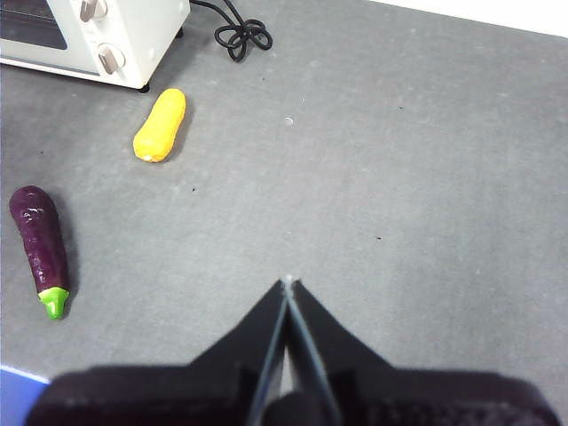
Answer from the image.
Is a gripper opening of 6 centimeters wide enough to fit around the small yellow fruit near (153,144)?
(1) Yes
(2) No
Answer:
(1) Yes
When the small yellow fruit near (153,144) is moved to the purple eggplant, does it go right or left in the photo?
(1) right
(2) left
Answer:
(2) left
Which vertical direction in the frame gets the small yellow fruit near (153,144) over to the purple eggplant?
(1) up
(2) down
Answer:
(2) down
